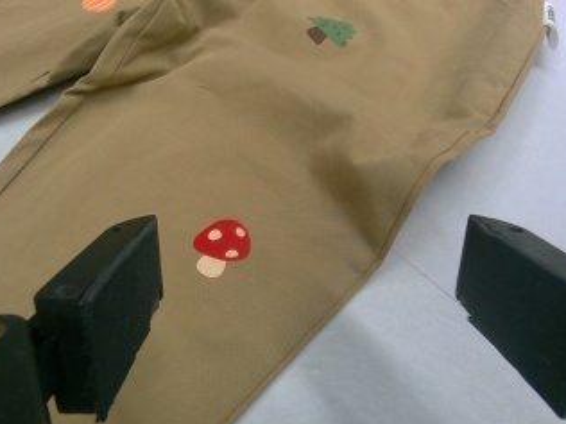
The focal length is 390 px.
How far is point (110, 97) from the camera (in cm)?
20.6
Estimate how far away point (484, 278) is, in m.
0.084
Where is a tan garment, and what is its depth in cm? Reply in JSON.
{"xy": [228, 120], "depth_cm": 19.6}
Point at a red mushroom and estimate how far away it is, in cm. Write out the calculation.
Location: (222, 240)
Endpoints: (197, 262), (246, 229)
Size in pixels = √((246 − 197)² + (262 − 229)²) = 59 px
Actual size ≈ 2.5 cm
Distance = focal length × actual size / size in pixels = 390 × 2.5 / 59 = 16.5 cm
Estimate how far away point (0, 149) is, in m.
0.199
